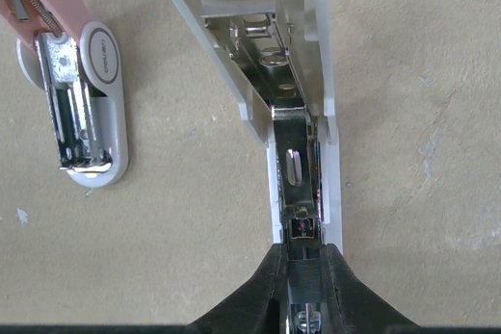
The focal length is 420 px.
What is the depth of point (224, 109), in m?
0.178
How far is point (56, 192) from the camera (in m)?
0.191
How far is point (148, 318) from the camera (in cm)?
20.1
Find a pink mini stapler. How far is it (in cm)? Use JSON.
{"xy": [67, 44], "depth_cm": 15.6}
